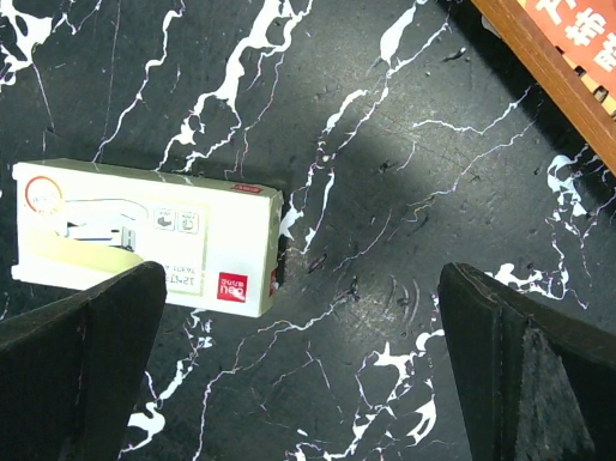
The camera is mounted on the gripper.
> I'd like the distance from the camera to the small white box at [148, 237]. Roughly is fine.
8 inches.
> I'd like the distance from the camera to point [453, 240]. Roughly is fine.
9 inches.
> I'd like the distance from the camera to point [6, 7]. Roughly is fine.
9 inches.
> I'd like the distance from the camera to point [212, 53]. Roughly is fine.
9 inches.
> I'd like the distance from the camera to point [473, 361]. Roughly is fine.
5 inches.
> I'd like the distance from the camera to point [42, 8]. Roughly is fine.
9 inches.
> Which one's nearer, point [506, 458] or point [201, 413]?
Point [506, 458].
